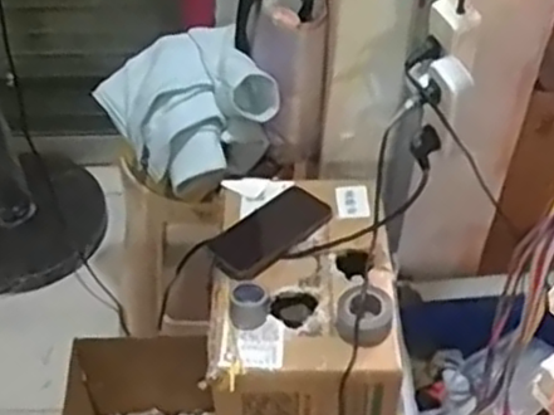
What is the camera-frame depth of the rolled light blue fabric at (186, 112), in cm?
126.3
